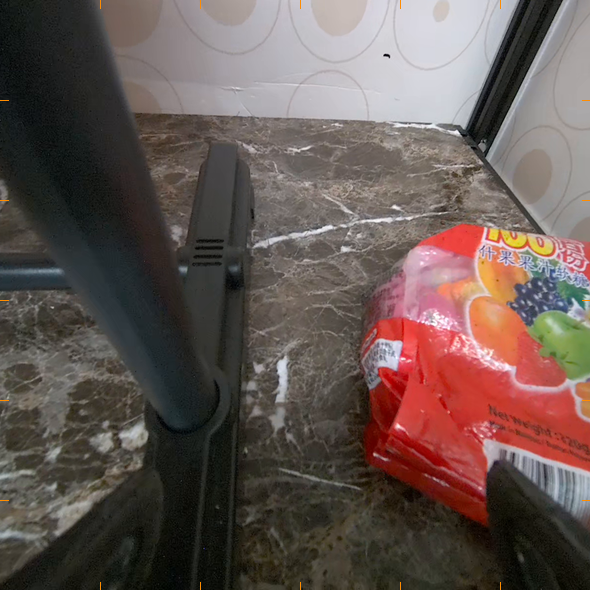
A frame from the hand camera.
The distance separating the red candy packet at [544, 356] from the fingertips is 0.123m.
